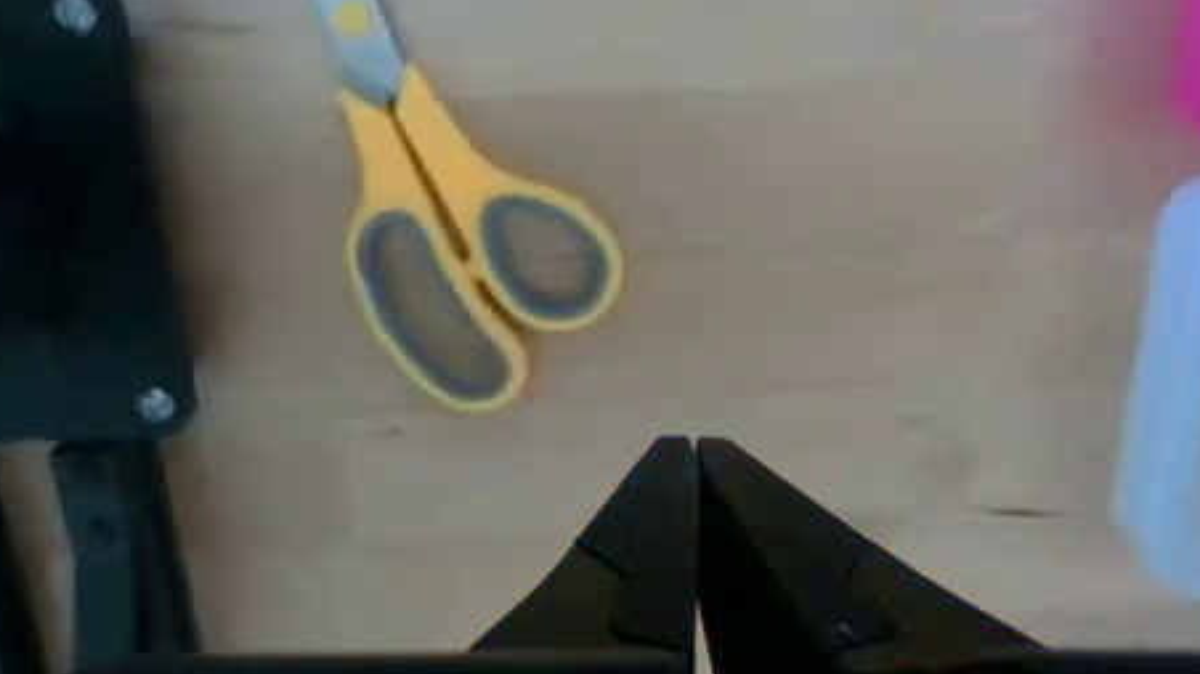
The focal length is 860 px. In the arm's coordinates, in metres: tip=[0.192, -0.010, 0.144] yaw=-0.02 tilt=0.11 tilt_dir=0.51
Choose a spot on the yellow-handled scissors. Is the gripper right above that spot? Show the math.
Yellow-handled scissors: pixel (442, 208)
Where the gripper would land: (593, 246)
Offset right in the image: about -0.044 m
Offset up in the image: about 0.012 m
Image right, in the arm's axes = (cos(yaw), sin(yaw)) = (cos(-0.02), sin(-0.02)) = (1.000, -0.020)
Image up, in the arm's axes = (-sin(yaw), cos(yaw)) = (0.020, 1.000)
Move = offset right * image right + offset up * image up = -0.044 * (1.000, -0.020) + 0.012 * (0.020, 1.000) = (-0.044, 0.013) m
New position = tip + move = (0.192, -0.010) + (-0.044, 0.013) = (0.148, 0.003) m
Length of the move = sqrt((-0.044)^2 + 0.013^2) = 0.046 m
Lined up (within 0.02 m)? 0.046 >= 0.02, so no
